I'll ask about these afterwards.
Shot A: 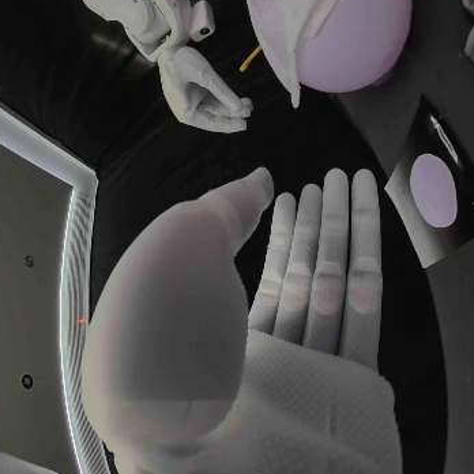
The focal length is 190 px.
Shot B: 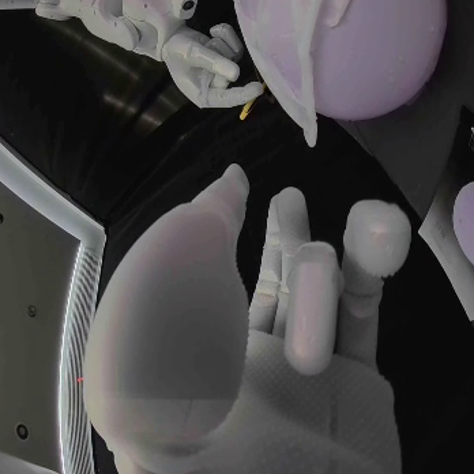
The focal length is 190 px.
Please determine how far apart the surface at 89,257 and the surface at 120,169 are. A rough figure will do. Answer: 23 inches.
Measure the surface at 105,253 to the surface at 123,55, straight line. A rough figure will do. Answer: 43 inches.
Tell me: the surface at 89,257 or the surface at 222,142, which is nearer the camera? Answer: The surface at 222,142.
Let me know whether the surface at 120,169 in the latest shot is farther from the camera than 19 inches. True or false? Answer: True.
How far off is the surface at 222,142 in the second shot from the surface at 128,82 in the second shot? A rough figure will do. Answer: 24 inches.
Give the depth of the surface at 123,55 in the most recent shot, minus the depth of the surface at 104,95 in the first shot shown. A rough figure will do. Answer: -7 inches.
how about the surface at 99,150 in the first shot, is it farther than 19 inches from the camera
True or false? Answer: True.
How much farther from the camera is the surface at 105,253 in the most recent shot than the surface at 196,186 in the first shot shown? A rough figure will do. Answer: 17 inches.
